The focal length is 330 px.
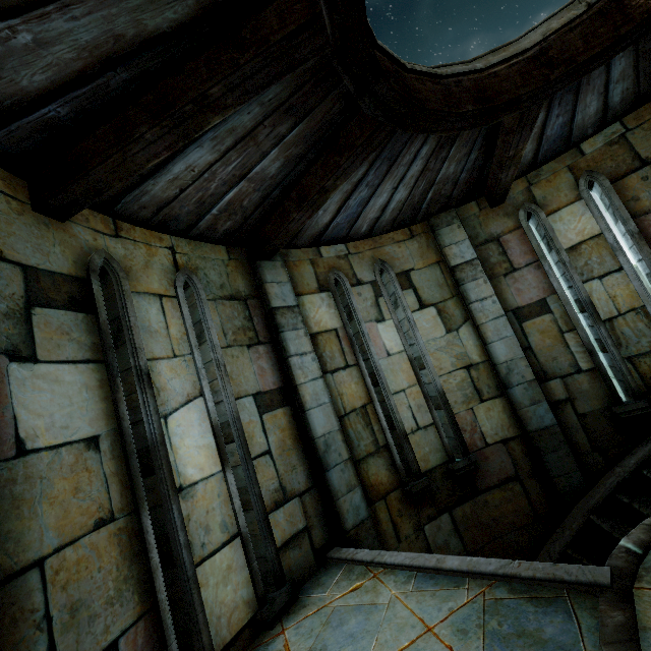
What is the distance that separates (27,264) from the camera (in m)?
2.37

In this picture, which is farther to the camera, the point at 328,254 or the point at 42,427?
the point at 328,254

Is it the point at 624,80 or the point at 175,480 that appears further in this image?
the point at 624,80

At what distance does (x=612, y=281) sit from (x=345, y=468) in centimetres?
498

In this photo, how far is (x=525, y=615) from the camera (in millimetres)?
2145

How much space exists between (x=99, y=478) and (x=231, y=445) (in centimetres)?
139

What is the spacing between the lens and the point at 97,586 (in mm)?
2016

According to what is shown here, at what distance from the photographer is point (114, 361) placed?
2.69m

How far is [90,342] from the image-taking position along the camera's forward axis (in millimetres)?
2600

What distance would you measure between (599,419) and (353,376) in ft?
12.8

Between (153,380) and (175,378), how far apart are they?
0.78ft

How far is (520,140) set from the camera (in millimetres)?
3986

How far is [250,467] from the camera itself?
3.46 m

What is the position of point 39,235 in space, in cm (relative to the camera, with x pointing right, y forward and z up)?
(-224, 254, 70)

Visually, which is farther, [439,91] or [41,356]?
[439,91]

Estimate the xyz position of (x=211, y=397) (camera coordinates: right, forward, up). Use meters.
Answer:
(-1.20, 3.42, -0.75)

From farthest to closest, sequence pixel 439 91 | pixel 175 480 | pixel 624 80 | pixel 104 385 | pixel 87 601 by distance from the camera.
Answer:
pixel 624 80, pixel 439 91, pixel 175 480, pixel 104 385, pixel 87 601

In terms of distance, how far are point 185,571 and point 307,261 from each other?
4160mm

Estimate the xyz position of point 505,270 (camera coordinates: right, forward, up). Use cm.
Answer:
(312, 566, 96)

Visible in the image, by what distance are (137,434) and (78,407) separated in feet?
1.99

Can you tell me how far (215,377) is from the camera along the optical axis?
3.66m

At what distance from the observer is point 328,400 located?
4477 millimetres

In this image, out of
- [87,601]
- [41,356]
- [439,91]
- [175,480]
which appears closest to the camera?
[87,601]
